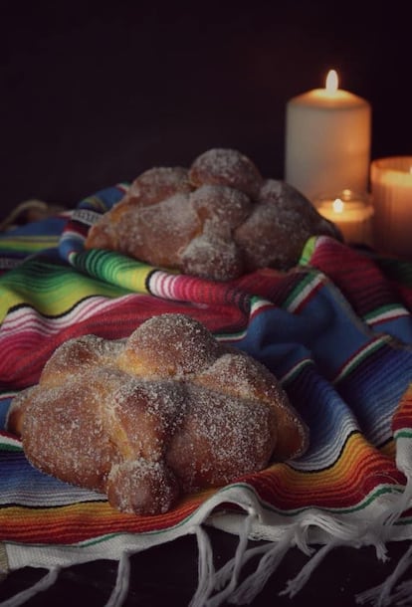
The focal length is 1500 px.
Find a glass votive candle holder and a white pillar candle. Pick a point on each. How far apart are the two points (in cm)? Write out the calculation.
Glass votive candle holder: pixel (348, 214), depth ≈ 122.8 cm
White pillar candle: pixel (327, 140), depth ≈ 131.9 cm
Offset across the image ≈ 7.1 cm
Depth offset = 131.9 - 122.8 = 9.1 cm
Straight-line distance = sqrt(offset across the image^2 + depth offset^2) = sqrt(7.1^2 + 9.1^2) = 11.5 cm
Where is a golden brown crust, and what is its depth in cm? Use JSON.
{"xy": [153, 415], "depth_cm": 85.1}
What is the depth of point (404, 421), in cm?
91.6
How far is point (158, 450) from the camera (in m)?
0.85
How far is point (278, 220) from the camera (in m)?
1.08
